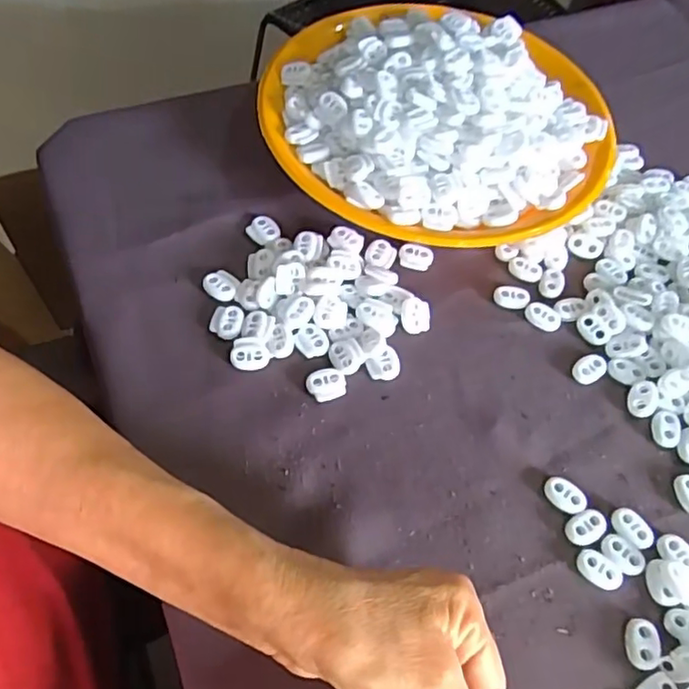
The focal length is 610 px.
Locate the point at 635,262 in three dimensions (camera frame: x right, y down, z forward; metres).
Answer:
(0.196, -0.055, 0.424)

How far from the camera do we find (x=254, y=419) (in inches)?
13.35

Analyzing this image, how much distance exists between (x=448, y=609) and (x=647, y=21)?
0.584m

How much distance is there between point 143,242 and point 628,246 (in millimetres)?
325

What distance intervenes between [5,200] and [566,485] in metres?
0.707

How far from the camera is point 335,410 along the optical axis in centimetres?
34.8

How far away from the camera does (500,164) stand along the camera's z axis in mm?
401

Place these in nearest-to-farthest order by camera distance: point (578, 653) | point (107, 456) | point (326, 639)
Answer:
1. point (326, 639)
2. point (107, 456)
3. point (578, 653)

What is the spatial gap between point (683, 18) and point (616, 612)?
0.552m

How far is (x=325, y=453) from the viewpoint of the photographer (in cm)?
33.2

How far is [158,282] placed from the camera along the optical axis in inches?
15.00

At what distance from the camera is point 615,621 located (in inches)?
11.89

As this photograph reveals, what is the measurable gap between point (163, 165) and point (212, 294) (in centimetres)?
12.9

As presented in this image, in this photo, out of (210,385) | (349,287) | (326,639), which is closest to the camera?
(326,639)

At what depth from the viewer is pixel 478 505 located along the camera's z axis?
1.071 ft

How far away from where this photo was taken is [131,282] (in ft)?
1.240

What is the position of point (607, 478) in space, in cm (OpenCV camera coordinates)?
(14.6, 7.5, 34.4)

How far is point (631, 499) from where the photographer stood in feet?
1.112

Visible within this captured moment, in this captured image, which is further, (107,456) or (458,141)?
(458,141)

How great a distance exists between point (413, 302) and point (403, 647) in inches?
8.53

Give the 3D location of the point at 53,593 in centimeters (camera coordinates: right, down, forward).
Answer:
(-14.9, 12.8, 30.2)

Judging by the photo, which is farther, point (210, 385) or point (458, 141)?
point (458, 141)

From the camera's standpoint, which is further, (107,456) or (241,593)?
(107,456)
